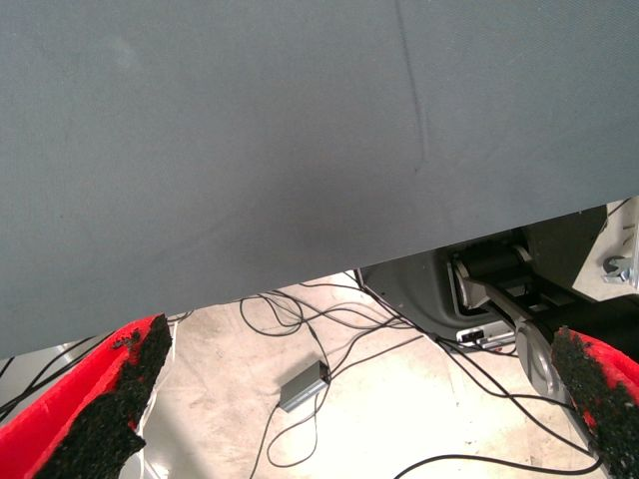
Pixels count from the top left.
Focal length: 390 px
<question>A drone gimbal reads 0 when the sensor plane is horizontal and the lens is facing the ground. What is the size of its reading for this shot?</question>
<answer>around 25 degrees</answer>
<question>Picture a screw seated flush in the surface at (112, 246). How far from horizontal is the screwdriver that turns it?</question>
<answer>around 90 degrees</answer>
